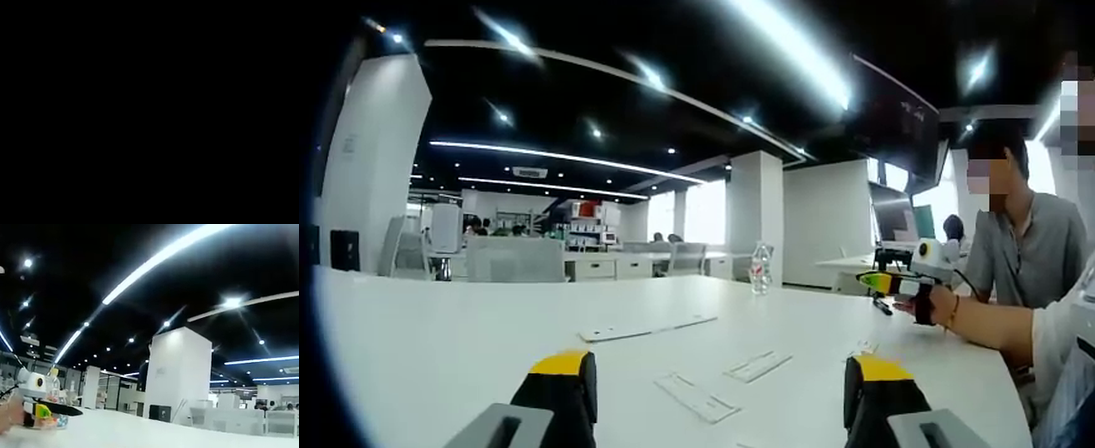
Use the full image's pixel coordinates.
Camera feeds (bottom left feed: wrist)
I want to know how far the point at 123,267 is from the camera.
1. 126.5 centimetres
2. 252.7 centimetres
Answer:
2
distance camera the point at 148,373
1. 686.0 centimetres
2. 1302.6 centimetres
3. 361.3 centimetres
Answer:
3
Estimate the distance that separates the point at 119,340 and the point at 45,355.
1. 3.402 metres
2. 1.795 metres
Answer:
1
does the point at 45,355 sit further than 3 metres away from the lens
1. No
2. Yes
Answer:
2
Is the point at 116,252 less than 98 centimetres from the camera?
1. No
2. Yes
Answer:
1
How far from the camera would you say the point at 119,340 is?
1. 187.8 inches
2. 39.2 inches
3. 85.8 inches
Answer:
1
